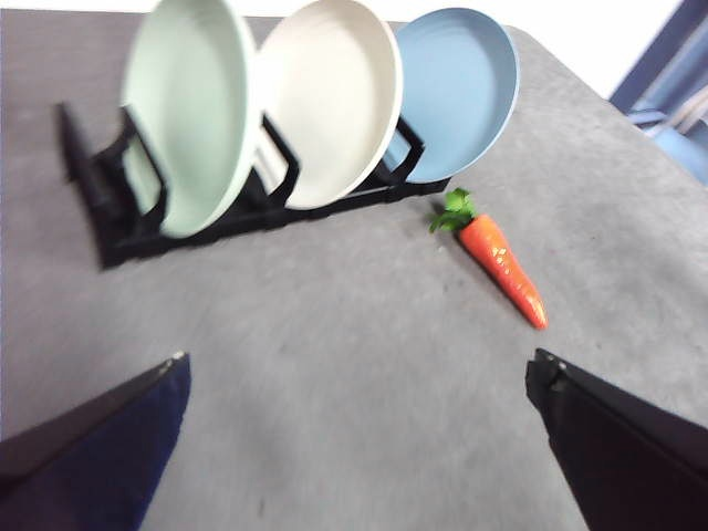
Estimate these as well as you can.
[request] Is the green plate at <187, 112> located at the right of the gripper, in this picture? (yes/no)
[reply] No
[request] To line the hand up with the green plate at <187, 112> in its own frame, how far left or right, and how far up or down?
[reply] Move the gripper 6.1 inches to the left and 1.7 inches up.
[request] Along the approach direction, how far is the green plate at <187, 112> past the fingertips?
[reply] 13.9 inches ahead.
